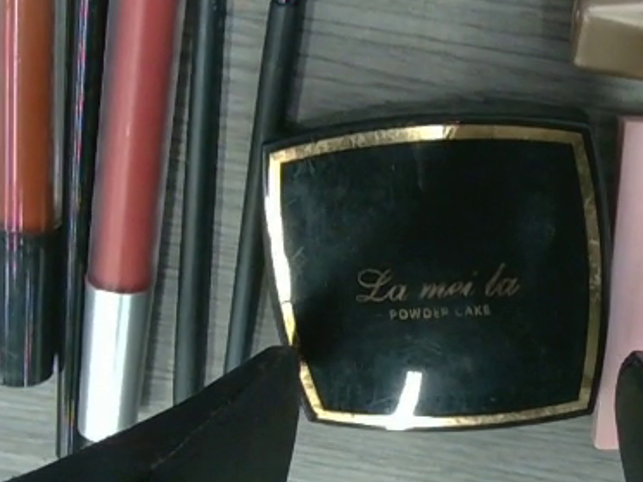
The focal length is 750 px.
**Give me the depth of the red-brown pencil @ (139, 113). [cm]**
That's 15.8 cm.

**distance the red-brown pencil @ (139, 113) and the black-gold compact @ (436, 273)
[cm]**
Looks like 6.7 cm.

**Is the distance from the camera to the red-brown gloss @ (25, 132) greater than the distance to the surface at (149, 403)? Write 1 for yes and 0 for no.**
0

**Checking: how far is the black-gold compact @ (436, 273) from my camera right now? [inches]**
About 5.6 in.

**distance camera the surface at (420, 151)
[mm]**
I'd estimate 136 mm.

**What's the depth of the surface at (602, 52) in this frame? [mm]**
That's 123 mm.

